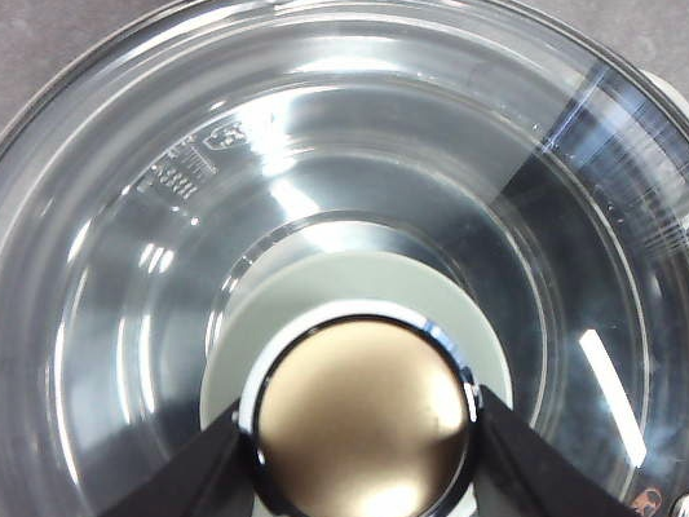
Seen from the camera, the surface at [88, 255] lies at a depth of 201 millimetres.
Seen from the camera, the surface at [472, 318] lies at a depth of 147 millimetres.
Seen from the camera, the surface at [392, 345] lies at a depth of 110 millimetres.
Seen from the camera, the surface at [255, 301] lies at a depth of 141 millimetres.
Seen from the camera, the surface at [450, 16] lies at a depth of 175 millimetres.
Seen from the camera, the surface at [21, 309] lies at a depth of 185 millimetres.
